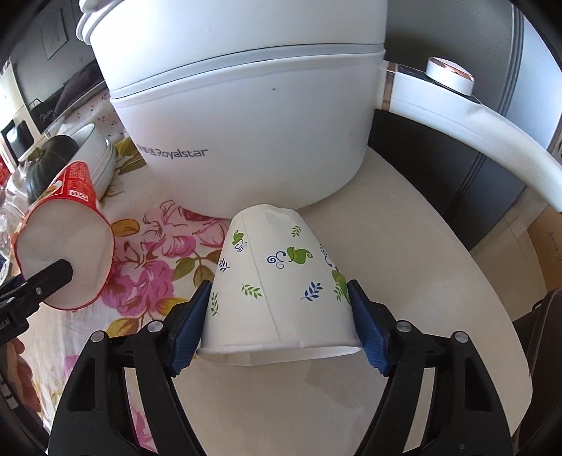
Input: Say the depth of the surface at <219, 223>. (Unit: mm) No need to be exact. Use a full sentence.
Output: The range from the camera to the surface at <219, 223> is 192 mm.
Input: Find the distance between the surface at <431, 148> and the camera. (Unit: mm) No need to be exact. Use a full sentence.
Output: The distance from the camera to the surface at <431, 148> comes out to 249 mm.
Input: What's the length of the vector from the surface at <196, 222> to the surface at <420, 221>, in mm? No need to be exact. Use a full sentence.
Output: A string stretched from the surface at <196, 222> to the surface at <420, 221> would measure 214 mm.
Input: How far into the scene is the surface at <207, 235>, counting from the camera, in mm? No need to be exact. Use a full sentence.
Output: The distance from the camera to the surface at <207, 235> is 188 mm.
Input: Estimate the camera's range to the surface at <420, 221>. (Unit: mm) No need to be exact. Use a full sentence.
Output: Measured from the camera, the surface at <420, 221> is 174 mm away.
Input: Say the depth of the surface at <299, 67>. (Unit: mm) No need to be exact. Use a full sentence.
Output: The surface at <299, 67> appears at a camera distance of 80 mm.
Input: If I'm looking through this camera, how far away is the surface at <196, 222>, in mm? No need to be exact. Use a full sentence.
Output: Measured from the camera, the surface at <196, 222> is 197 mm away.
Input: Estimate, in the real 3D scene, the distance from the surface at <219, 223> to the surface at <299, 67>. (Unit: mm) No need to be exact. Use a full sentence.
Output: Measured point to point, the surface at <219, 223> and the surface at <299, 67> are 147 mm apart.
